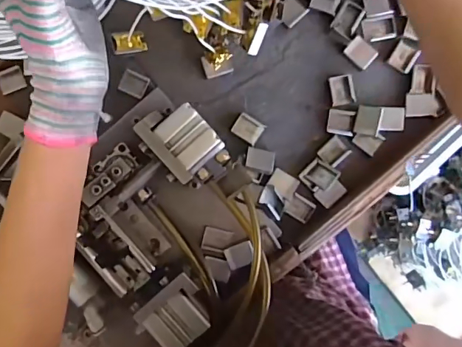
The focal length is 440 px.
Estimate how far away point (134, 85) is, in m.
0.503
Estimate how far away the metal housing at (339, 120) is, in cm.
50.7
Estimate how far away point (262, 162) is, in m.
0.496
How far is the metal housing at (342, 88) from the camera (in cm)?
50.0
